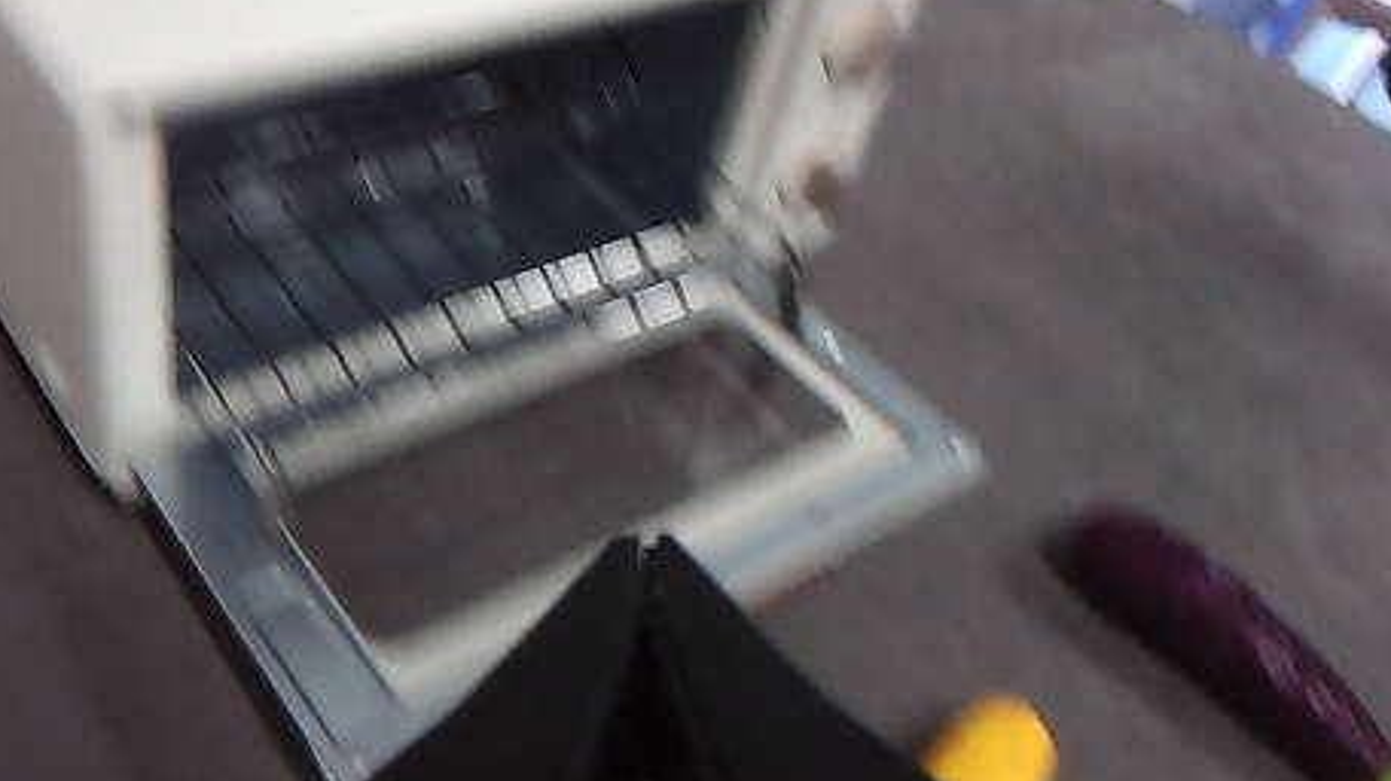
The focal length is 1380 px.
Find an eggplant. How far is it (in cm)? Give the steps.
Position in the image: (1249, 666)
Edges: (1230, 712), (1296, 632)
Size in the image = sqrt((1296 - 1230)^2 + (712 - 632)^2) = 104 px
Real size ≈ 4.1 cm
Distance = focal length * real size / size in the image = 1380 * 4.1 / 104 = 54.4 cm
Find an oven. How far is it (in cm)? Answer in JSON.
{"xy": [410, 28], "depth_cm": 43.8}
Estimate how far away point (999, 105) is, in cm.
88.4
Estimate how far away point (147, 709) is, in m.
0.474
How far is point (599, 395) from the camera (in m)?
0.623
